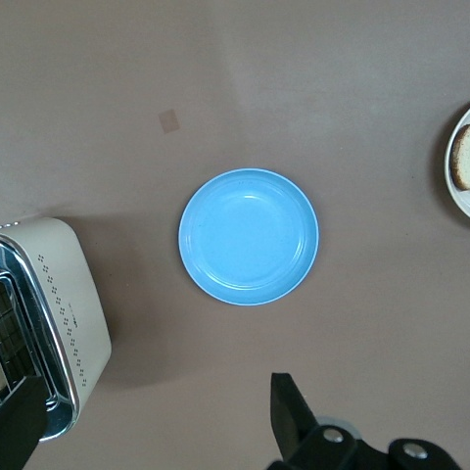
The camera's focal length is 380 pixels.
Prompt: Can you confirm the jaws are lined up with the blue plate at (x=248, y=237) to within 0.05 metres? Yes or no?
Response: No

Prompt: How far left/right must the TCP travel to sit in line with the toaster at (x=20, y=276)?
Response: Left by 16.5 centimetres

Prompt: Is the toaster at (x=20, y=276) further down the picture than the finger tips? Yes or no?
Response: No

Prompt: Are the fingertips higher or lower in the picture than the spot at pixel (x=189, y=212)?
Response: Lower

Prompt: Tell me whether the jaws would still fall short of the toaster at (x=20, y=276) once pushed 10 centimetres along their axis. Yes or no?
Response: Yes

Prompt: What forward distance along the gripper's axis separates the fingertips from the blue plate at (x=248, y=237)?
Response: 39.9 centimetres

